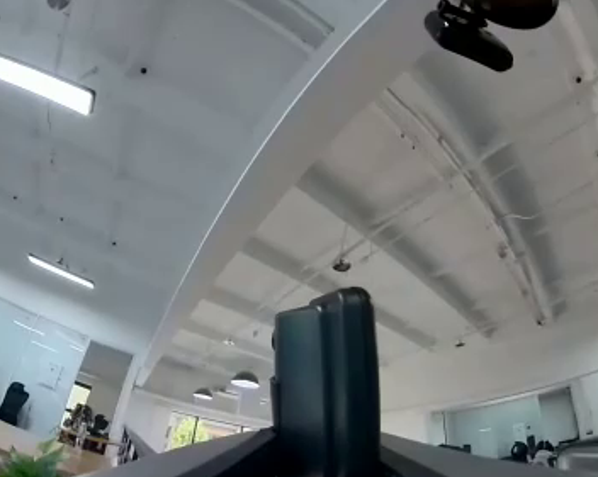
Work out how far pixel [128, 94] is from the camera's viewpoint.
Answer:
2.36 m
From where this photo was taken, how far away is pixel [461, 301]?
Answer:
4.09 m
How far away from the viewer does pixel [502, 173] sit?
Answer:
2.23 m
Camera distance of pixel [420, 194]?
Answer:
2.84 m
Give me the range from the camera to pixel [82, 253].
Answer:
4.18 m
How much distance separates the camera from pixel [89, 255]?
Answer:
4.21 m
